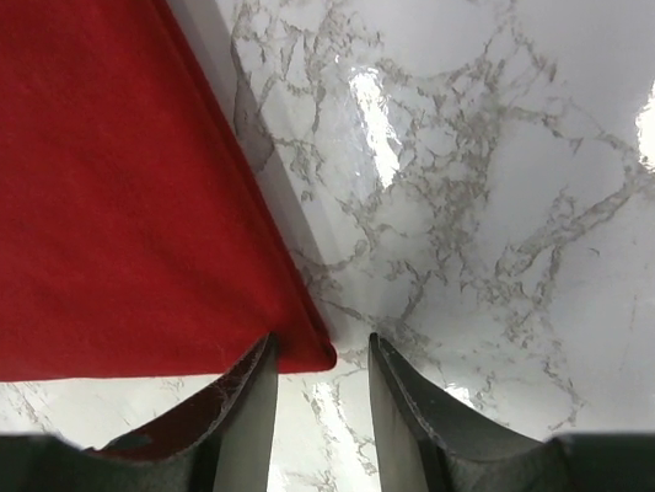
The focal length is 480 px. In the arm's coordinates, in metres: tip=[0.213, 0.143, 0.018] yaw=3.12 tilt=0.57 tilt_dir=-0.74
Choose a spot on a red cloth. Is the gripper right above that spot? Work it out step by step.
Red cloth: pixel (111, 245)
Where the gripper would land: (328, 339)
Gap right in the picture ≈ -0.084 m
Gap up in the picture ≈ 0.018 m
Picture right, in the arm's axes = (cos(yaw), sin(yaw)) = (cos(3.12), sin(3.12)) = (-1.000, 0.022)
Picture up, in the arm's axes = (-sin(yaw), cos(yaw)) = (-0.022, -1.000)
Move = gap right × picture right + gap up × picture up = -0.084 × (-1.000, 0.022) + 0.018 × (-0.022, -1.000) = (0.084, -0.020) m
Target = tip + move = (0.213, 0.143) + (0.084, -0.020) = (0.297, 0.123) m
Length of the move = √(0.084² + (-0.020)²) = 0.086 m
Lined up (within 0.02 m)? 0.086 ≥ 0.02, so no
